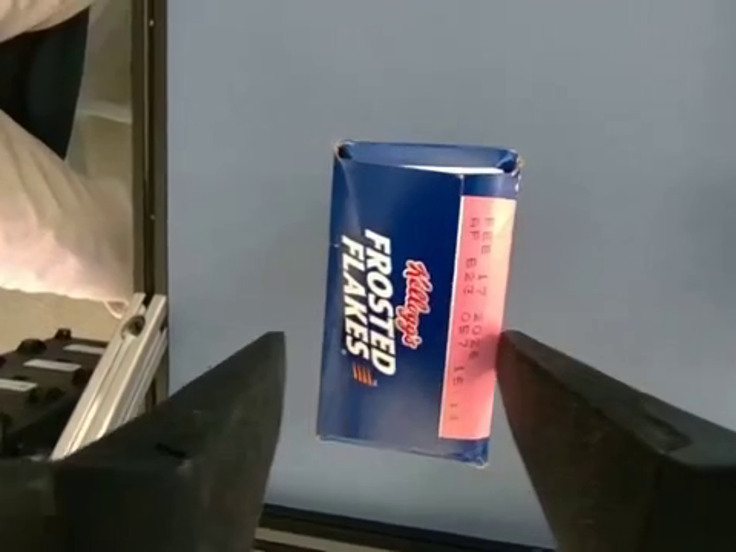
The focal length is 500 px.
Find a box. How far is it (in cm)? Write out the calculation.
Location: (422, 197)
Endpoints: (396, 450), (430, 144)
Span in the image = sqrt((430 - 396)^2 + (450 - 144)^2) = 308 px
Physical span ≈ 7.0 cm
Depth = focal length * physical span / span in the image = 500 * 7.0 / 308 = 11.4 cm
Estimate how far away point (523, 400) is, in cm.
9.4
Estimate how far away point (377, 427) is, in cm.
11.6
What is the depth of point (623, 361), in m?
0.220
